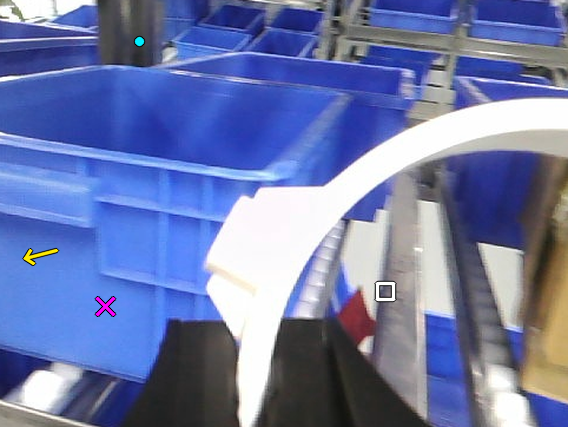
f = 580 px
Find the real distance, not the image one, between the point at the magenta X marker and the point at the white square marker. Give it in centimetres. 27.2
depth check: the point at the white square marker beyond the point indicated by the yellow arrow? yes
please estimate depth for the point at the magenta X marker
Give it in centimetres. 39.7
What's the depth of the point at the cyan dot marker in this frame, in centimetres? 100.1
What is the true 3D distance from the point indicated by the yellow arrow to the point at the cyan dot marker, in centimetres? 69.3
